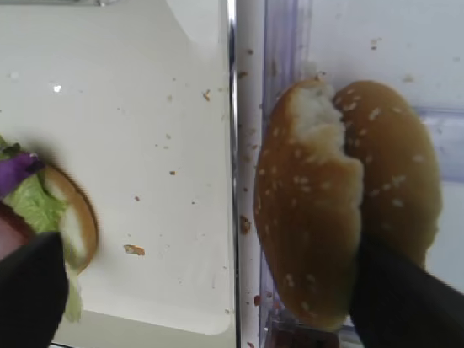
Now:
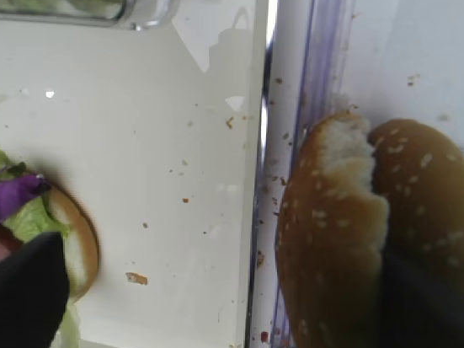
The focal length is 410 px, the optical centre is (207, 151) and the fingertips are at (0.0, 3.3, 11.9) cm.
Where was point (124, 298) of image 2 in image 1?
[123, 270]
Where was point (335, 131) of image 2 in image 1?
[303, 98]
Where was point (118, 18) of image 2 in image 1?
out of view
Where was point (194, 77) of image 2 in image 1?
[168, 52]
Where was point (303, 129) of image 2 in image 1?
[276, 98]
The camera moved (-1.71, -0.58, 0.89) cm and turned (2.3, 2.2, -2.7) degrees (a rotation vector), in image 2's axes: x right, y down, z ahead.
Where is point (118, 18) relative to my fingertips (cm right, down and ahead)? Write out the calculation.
Same point in image 1: out of view, so can't triangulate
Depth ≈ 12.7 cm
Right of the camera = (x − centre x) × depth ÷ focal length = (118 − 207) × 12.7 ÷ 410 = -2.8 cm
Down from the camera = (y − centre y) × depth ÷ focal length = (18 − 151) × 12.7 ÷ 410 = -4.1 cm
From the fingertips = (right, down, depth) − fingertips = (-2.8, -4.1, 12.7) − (0.0, 3.3, 11.9) = (-2.8, -7.4, 0.8) cm
Is that point where the fingertips would close? no
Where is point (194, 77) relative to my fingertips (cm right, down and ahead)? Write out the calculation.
Same point in image 1: (168, 52)
Lens distortion: small
Without the rotation = (168, 52) rotated by (-2.3, -2.2, 2.7) degrees = (157, 67)
Shift in x = 157 − 194 = -37 px
Pixels from centre = 157 − 207 = -50 px
Depth = (focal length × move right − pixels from centre × move ahead) ÷ shift = (410 × (-1.71) − (-50) × 0.89) ÷ (-37) = (-701.1 − (-44.5)) ÷ (-37) = -656.6 ÷ (-37) = 17.7 cm
Right of the camera = (x − centre x) × depth ÷ focal length = (194 − 207) × 17.7 ÷ 410 = -0.6 cm
Down from the camera = (y − centre y) × depth ÷ focal length = (77 − 151) × 17.7 ÷ 410 = -3.2 cm
From the fingertips = (right, down, depth) − fingertips = (-0.6, -3.2, 17.7) − (0.0, 3.3, 11.9) = (-0.6, -6.5, 5.8) cm
Is that point where the fingertips would close? no
